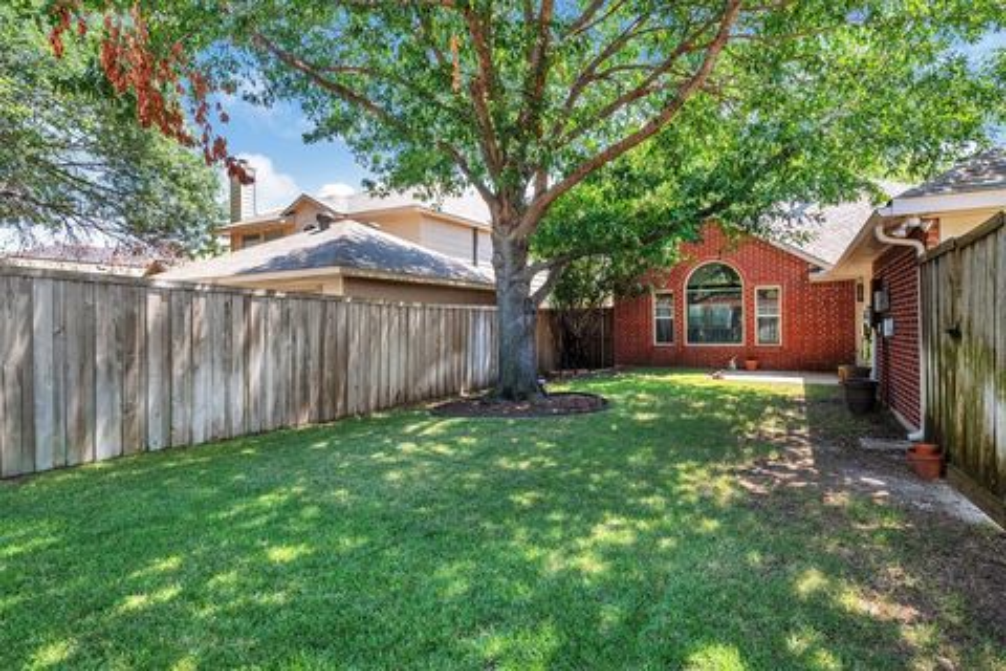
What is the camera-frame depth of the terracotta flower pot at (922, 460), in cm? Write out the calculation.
Edge pixels: (928, 444), (928, 480)
True size across the view ≈ 30.8 cm
Apparent size = 480 - 444 = 36 px
Focal length ≈ 600 px
Distance from the camera = focal length * true size / apparent size = 600 * 30.8 / 36 = 513.3 cm
